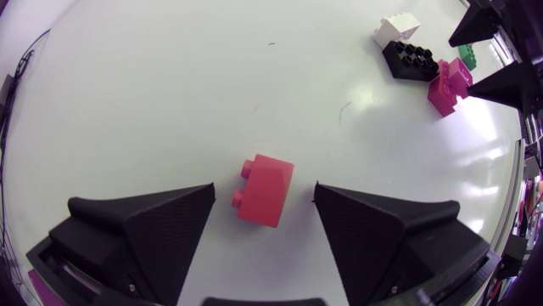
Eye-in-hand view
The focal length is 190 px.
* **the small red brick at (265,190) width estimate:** 2.0 centimeters
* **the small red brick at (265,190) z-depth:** 8.6 centimeters
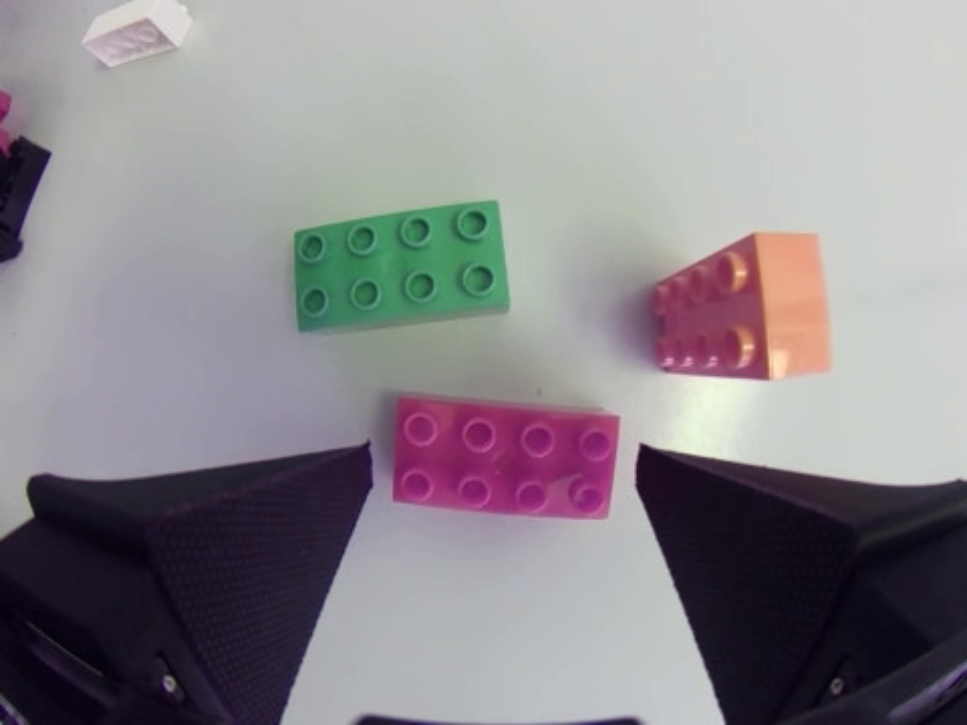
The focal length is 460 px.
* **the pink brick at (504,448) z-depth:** 12.4 centimeters
